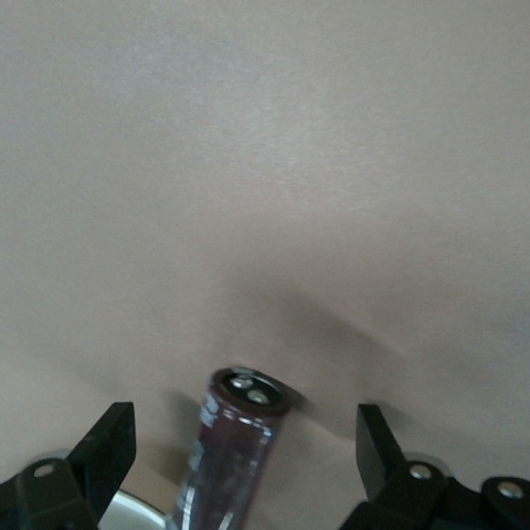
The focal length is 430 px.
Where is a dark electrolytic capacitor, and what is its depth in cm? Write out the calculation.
Position in the image: (244, 407)
Edge pixels: (196, 445), (262, 465)
Apparent size = √((262 − 196)² + (465 − 445)²) = 69 px
Actual size ≈ 2.4 cm
Depth = focal length × actual size / apparent size = 430 × 2.4 / 69 = 15.0 cm
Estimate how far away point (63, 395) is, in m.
0.183
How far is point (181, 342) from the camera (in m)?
0.167
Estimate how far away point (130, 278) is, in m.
0.169
